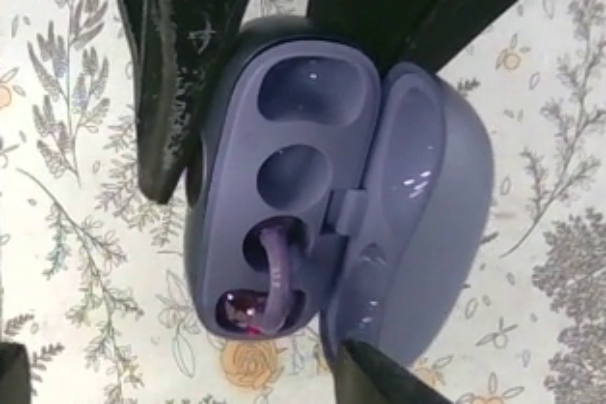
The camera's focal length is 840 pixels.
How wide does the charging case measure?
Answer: 5.0cm.
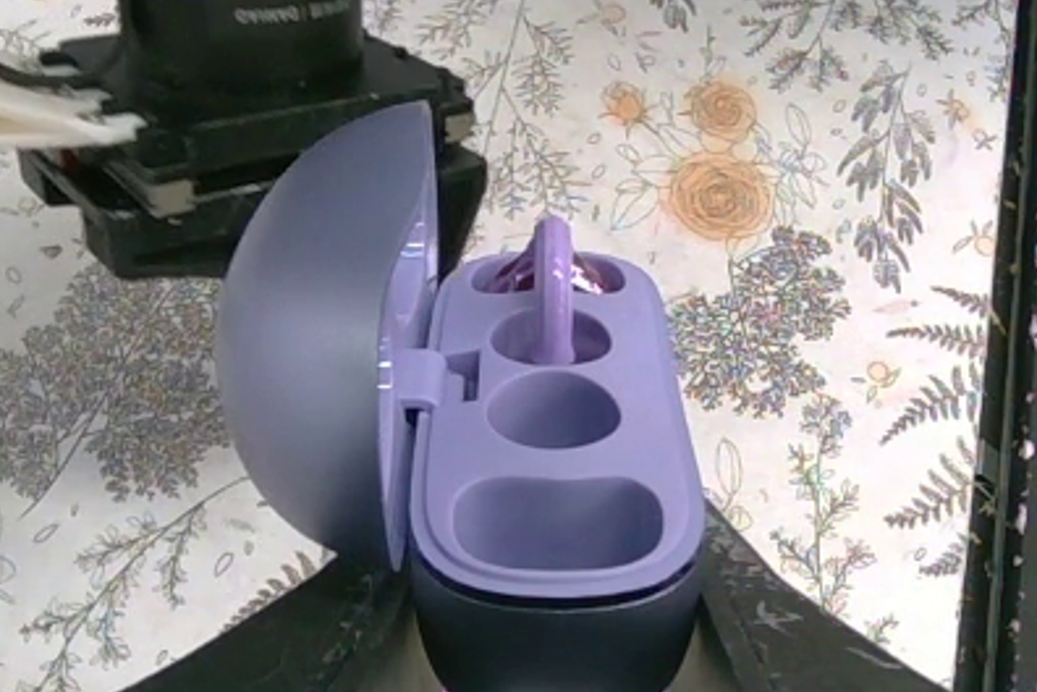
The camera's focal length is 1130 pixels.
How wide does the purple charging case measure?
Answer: 6.4cm.
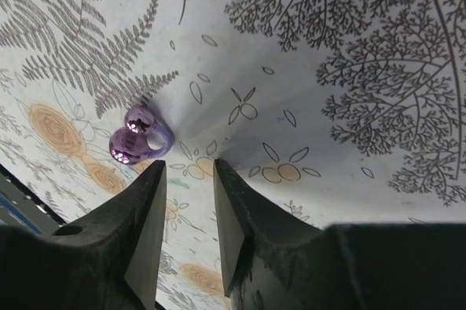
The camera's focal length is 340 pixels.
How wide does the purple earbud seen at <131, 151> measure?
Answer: 2.8cm.
